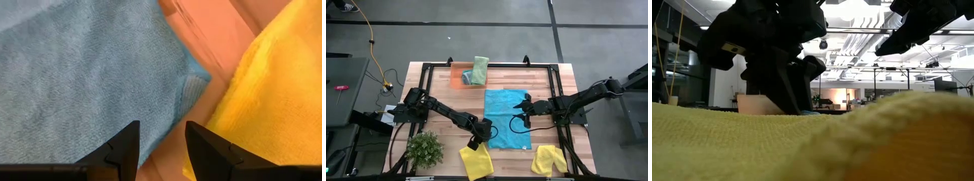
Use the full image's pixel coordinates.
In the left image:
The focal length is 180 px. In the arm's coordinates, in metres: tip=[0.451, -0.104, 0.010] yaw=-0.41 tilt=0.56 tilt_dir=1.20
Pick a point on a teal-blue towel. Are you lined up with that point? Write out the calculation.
Teal-blue towel: at (73, 81)
Going straight down, the gripper lands at: (164, 130)
Gap right in the image ≈ -0.069 m
Gap up in the image ≈ 0.038 m
Image right, in the arm's axes = (cos(yaw), sin(yaw)) = (cos(-0.41), sin(-0.41)) = (0.917, -0.399)
Image up, in the arm's axes = (-sin(yaw), cos(yaw)) = (0.399, 0.917)
Move = gap right · image right + gap up · image up = -0.069 · (0.917, -0.399) + 0.038 · (0.399, 0.917) = (-0.048, 0.062) m
New position = tip + move = (0.451, -0.104) + (-0.048, 0.062) = (0.403, -0.042) m
Distance to move = √((-0.048)² + 0.062²) = 0.078 m
Lined up (within 0.02 m)? 0.078 ≥ 0.02, so no
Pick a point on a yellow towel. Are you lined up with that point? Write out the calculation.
Yellow towel: at (273, 97)
Going straight down, the gripper lands at: (164, 130)
Gap right in the image ≈ 0.075 m
Gap up in the image ≈ 0.022 m
Image right, in the arm's axes = (cos(yaw), sin(yaw)) = (cos(-0.41), sin(-0.41)) = (0.917, -0.399)
Image up, in the arm's axes = (-sin(yaw), cos(yaw)) = (0.399, 0.917)
Move = gap right · image right + gap up · image up = 0.075 · (0.917, -0.399) + 0.022 · (0.399, 0.917) = (0.078, -0.010) m
New position = tip + move = (0.451, -0.104) + (0.078, -0.010) = (0.529, -0.114) m
Distance to move = √(0.078² + (-0.010)²) = 0.079 m
Lined up (within 0.02 m)? 0.079 ≥ 0.02, so no
